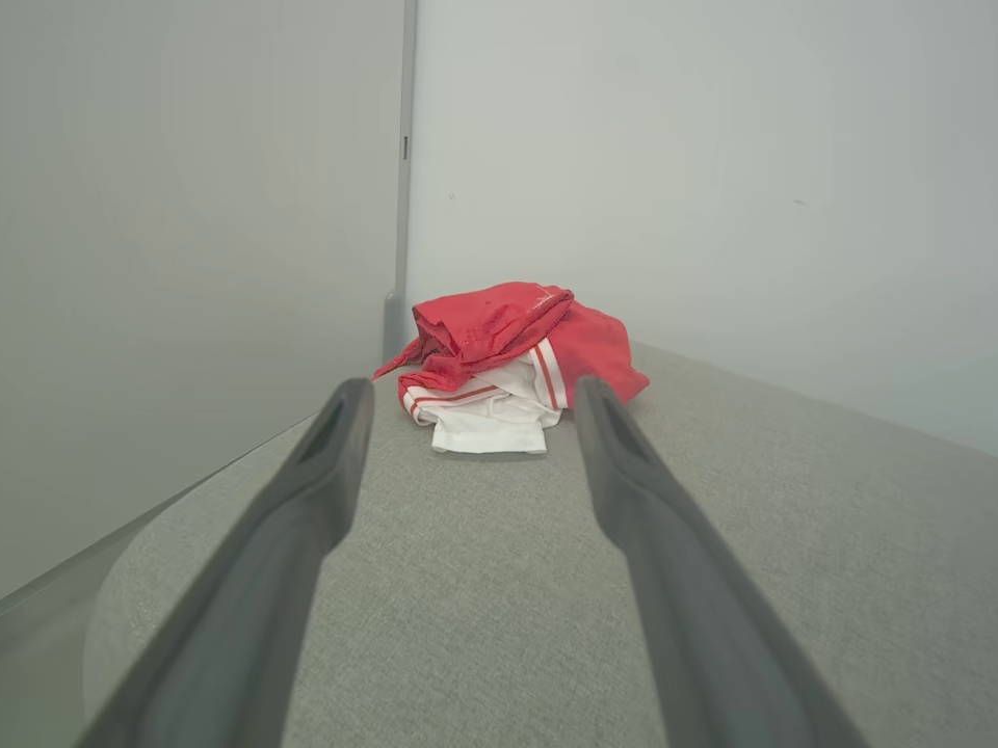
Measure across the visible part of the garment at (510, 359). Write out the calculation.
Physical span ≈ 16.8 cm
Edges: (412, 419), (594, 309)
Span in the image = √((594 − 412)² + (419 − 309)²) = 213 px
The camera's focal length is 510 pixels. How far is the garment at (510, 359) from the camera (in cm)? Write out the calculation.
Depth = focal length × physical span ÷ span in the image = 510 × 16.8 ÷ 213 = 40.2 cm
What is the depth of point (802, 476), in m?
0.36
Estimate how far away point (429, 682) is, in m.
0.23
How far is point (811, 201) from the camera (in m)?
0.60
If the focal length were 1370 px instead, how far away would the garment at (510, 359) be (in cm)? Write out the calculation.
Depth = focal length × physical span ÷ span in the image = 1370 × 16.8 ÷ 213 = 108.1 cm
